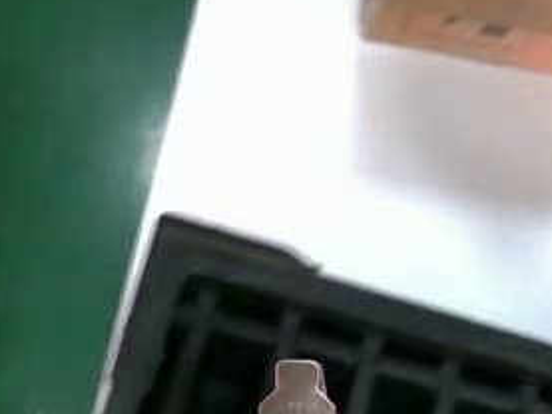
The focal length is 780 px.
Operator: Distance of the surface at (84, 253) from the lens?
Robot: 120.7cm
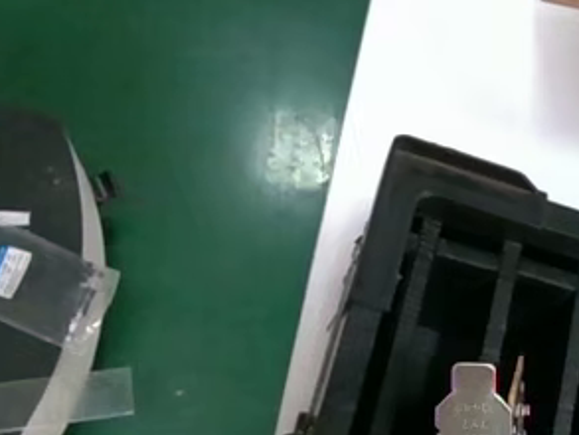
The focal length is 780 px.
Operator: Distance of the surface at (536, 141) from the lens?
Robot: 52.9cm
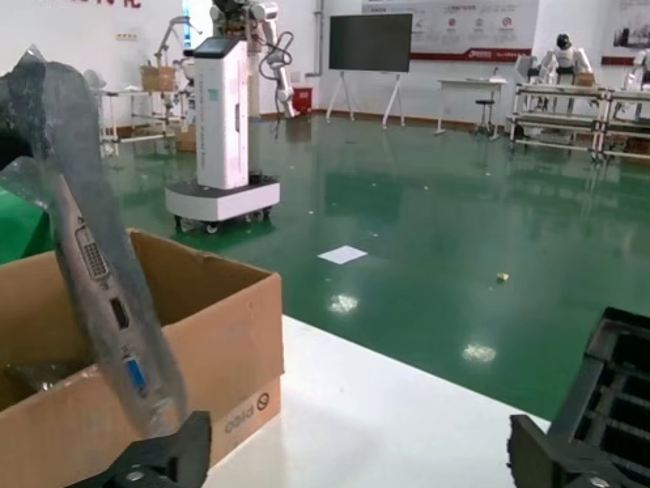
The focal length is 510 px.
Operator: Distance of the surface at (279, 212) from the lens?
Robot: 377.4cm
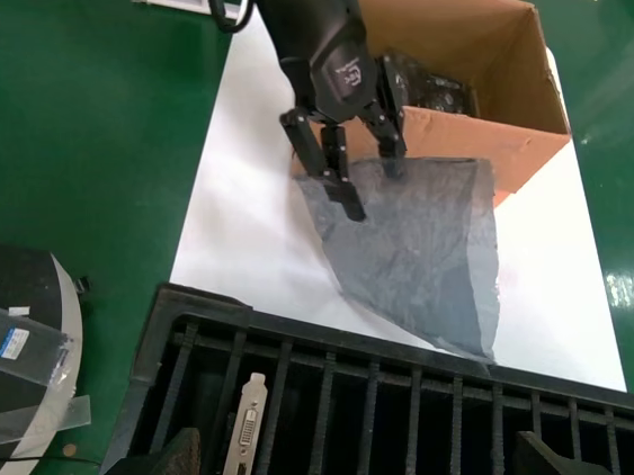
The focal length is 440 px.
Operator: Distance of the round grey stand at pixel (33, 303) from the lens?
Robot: 89.0cm
